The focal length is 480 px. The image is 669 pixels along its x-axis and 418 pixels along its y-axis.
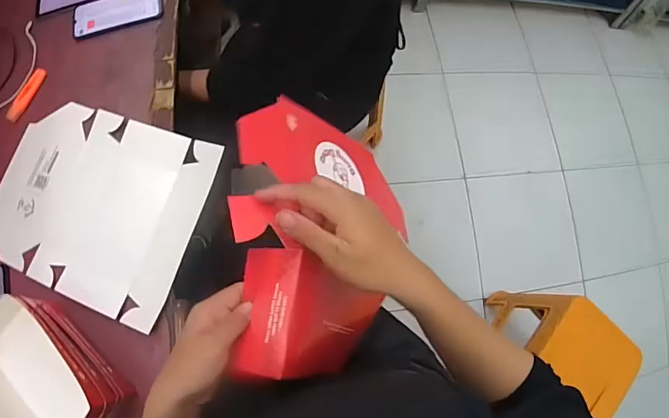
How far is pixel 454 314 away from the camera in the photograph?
14.90 inches

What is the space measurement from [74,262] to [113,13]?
0.435 m

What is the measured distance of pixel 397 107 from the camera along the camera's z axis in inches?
63.55

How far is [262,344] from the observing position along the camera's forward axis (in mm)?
371

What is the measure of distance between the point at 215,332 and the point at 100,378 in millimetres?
243

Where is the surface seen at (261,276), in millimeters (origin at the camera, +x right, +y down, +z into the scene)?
(-62, 58, 401)

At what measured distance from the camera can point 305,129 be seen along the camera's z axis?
0.492m

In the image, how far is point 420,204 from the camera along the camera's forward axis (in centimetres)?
158.0

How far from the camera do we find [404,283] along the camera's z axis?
1.233ft

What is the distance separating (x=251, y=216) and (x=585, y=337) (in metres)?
0.864

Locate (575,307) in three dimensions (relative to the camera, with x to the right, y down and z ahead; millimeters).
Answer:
(533, 218, 937)

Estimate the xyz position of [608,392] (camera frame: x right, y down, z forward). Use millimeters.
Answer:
(640, 424, 912)

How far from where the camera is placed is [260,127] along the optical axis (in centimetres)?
43.2

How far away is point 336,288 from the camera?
1.492ft

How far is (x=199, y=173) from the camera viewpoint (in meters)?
0.665
